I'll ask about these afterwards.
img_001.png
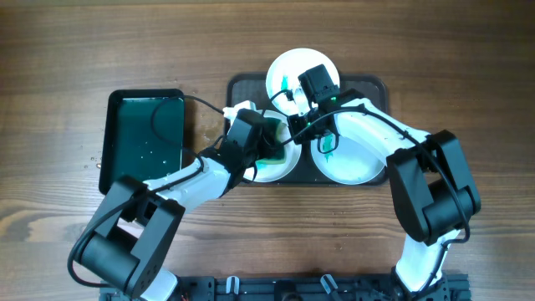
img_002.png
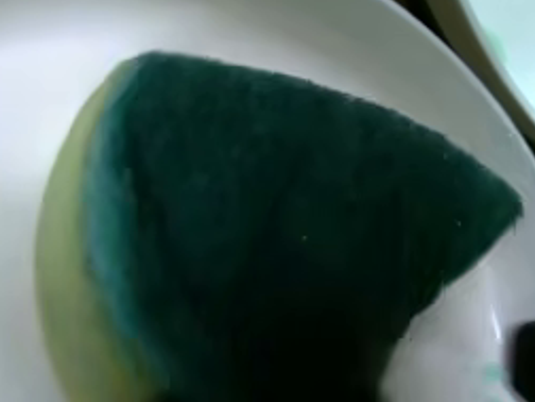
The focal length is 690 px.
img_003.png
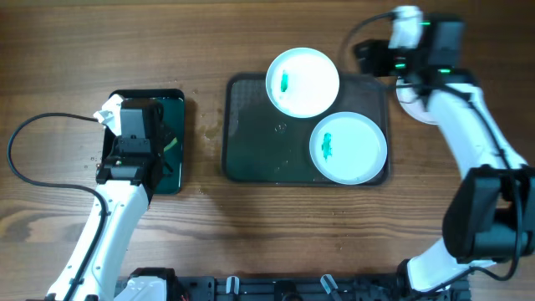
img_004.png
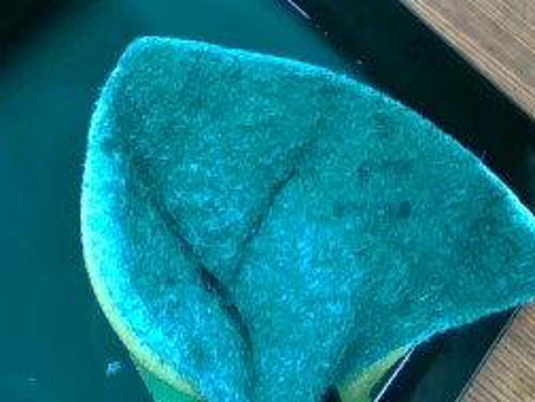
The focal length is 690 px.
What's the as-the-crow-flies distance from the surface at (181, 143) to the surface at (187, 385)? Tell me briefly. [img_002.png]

It's about 3 centimeters.

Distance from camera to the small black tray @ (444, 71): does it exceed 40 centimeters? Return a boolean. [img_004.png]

false

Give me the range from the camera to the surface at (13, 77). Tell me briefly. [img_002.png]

I'd estimate 10 centimeters.

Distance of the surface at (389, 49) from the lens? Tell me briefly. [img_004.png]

The surface at (389, 49) sits about 24 centimeters away.

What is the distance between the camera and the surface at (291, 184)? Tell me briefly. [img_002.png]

Its depth is about 9 centimeters.

